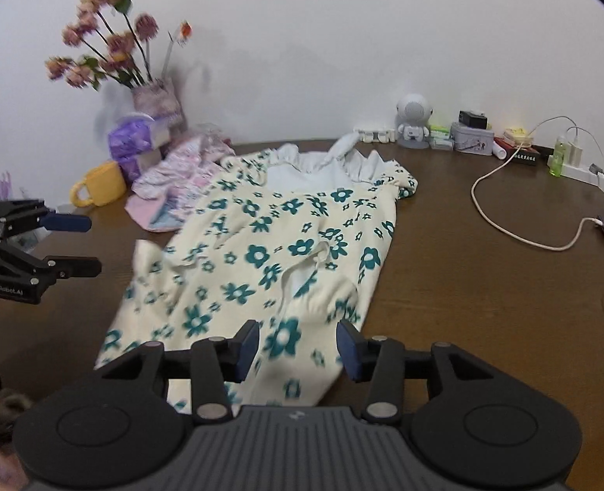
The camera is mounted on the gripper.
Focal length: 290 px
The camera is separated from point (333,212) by 38.5 cm.
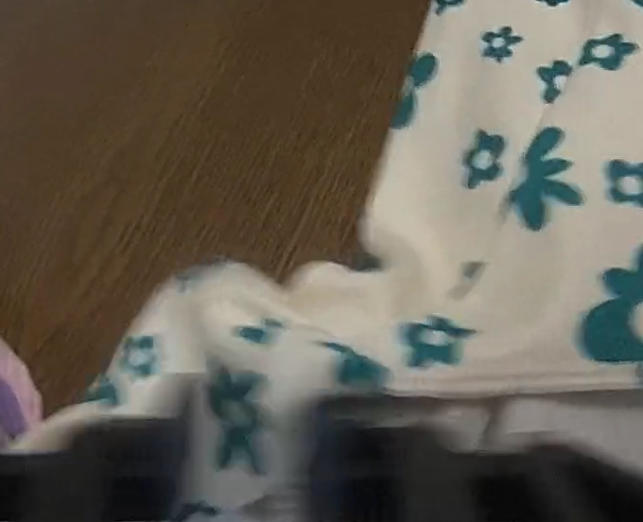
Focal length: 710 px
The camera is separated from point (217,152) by 22.8 cm.
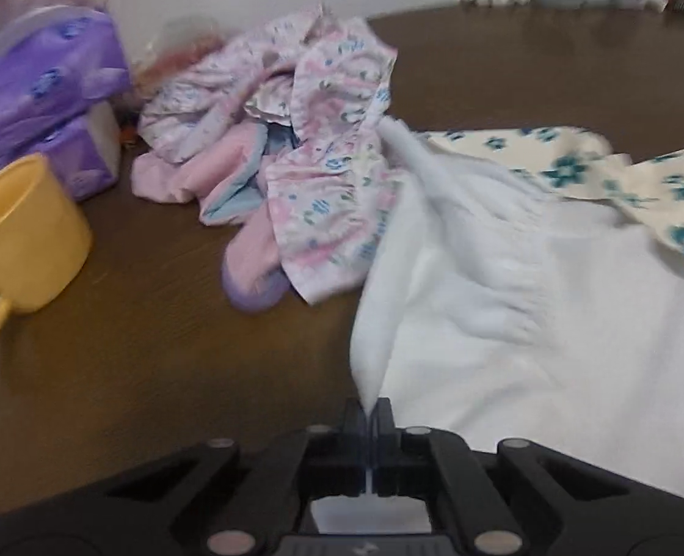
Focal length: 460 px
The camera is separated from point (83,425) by 21.0 cm.
